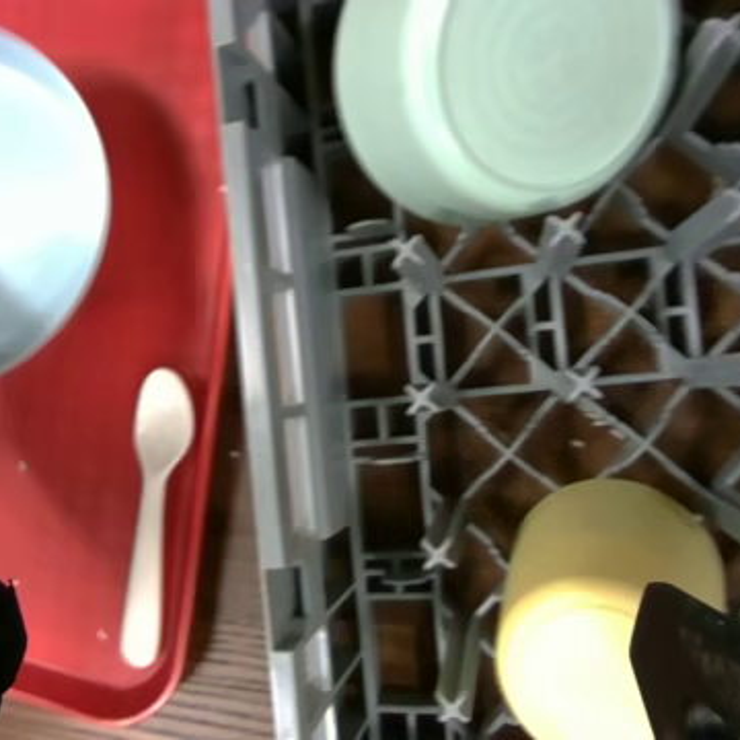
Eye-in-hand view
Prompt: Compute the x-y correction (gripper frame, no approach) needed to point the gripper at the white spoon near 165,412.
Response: 0.082 m left, 0.093 m down

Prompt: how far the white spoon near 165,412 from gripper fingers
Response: 0.264 m

